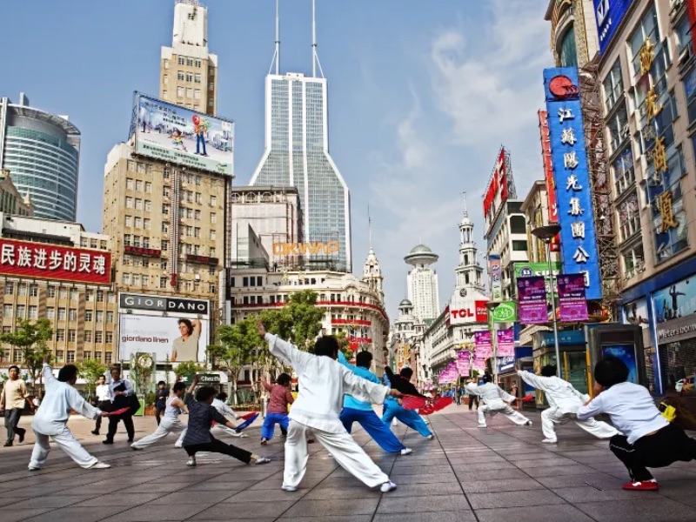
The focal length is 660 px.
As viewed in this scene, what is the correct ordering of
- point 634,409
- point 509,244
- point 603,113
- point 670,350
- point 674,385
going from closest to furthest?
point 634,409 → point 674,385 → point 670,350 → point 603,113 → point 509,244

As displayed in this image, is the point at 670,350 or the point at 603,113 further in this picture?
the point at 603,113

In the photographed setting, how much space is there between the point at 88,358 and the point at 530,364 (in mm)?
54132

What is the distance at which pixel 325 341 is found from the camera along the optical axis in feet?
26.1

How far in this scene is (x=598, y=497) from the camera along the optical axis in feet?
20.9

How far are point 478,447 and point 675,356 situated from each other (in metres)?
21.4

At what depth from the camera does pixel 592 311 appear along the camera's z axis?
39.2 meters

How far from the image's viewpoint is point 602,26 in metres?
37.8

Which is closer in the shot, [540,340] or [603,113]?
[540,340]

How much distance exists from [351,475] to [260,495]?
1.84 meters

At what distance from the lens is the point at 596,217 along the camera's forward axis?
38250 millimetres

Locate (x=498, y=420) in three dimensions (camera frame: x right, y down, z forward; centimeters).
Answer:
(541, 572, 2359)

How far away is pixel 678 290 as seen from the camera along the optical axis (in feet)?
97.2

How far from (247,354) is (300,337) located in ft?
21.9

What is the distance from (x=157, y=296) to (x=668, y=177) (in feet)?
205

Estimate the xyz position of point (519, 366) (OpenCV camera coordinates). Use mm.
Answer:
(10138, 6237, 38844)

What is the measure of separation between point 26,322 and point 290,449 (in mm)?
50723

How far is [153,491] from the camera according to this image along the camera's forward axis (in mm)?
7992

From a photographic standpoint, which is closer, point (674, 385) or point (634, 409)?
point (634, 409)

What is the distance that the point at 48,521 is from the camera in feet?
19.9

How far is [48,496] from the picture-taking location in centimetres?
777

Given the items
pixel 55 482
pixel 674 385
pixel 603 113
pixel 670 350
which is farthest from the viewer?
pixel 603 113

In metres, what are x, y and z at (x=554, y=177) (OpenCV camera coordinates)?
(11.90, -4.83, 37.91)
